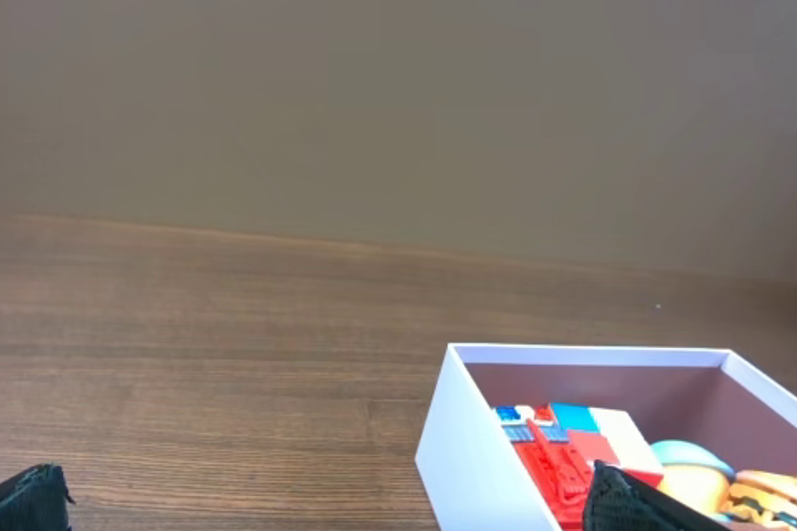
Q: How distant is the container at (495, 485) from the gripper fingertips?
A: 17.3 cm.
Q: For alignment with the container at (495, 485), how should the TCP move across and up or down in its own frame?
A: Right: 7.6 cm, then down: 10.9 cm.
